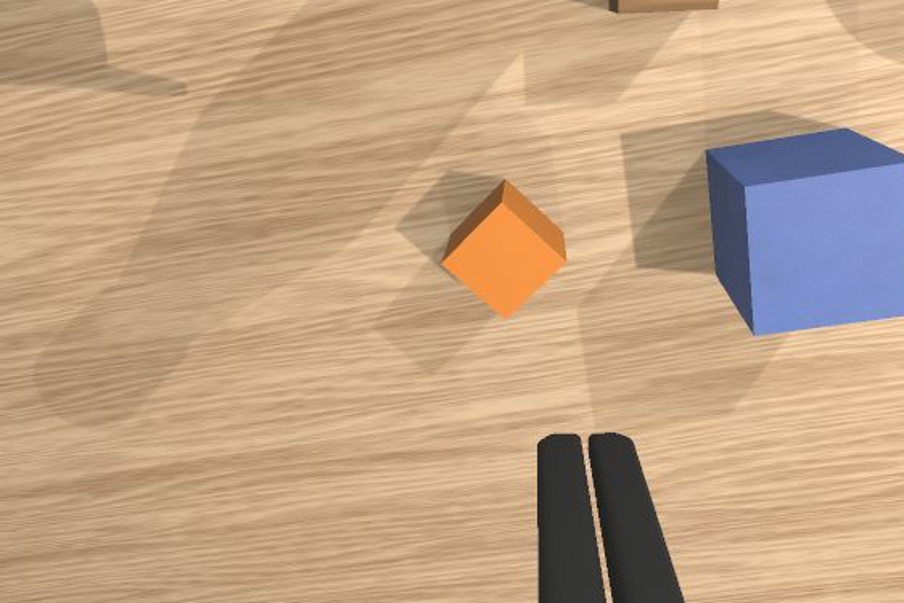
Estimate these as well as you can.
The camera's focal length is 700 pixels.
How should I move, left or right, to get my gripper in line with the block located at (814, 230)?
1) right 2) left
1
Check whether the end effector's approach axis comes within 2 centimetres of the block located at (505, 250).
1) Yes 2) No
2
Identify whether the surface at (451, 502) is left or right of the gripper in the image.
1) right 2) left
2
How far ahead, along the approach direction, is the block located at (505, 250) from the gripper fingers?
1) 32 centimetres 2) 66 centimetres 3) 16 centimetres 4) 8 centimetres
3
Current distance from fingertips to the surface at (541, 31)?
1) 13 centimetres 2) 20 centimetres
2
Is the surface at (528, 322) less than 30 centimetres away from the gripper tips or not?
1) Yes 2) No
1
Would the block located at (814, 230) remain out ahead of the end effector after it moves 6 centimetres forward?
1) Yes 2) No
1
